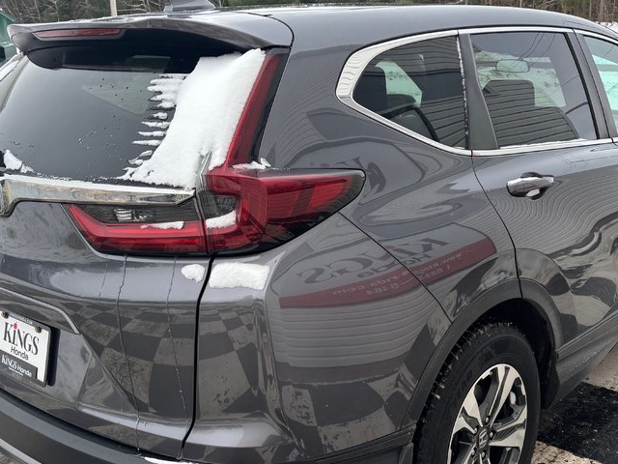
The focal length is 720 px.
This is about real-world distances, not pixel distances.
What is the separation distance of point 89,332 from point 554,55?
1.99m

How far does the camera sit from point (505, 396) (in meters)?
2.25

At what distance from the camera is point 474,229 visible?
2.04 m

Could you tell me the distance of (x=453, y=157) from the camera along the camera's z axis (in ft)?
6.88

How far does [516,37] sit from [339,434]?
160cm

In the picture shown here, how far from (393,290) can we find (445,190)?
0.39m

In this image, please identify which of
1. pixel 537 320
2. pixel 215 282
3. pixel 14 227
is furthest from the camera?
pixel 537 320

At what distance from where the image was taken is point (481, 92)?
7.53ft

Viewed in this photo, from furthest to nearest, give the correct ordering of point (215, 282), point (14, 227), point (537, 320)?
point (537, 320) → point (14, 227) → point (215, 282)

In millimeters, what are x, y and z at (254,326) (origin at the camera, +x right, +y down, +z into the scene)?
(-122, 213, 1637)

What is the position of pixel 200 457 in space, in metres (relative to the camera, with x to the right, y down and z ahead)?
(-0.25, 0.53, 1.69)

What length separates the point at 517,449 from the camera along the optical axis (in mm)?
2341

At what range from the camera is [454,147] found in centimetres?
212

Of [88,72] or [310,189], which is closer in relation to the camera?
[310,189]

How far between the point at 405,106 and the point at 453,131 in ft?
0.68

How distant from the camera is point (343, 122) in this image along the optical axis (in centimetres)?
184

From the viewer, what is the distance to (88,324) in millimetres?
1803

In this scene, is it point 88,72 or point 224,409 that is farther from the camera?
point 88,72

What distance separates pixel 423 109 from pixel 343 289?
661 mm

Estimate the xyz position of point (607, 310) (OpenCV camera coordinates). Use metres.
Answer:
(1.18, 0.31, 2.76)

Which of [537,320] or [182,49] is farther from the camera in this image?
[537,320]

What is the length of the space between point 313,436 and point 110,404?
1.69 feet

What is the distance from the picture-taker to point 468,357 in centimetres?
202
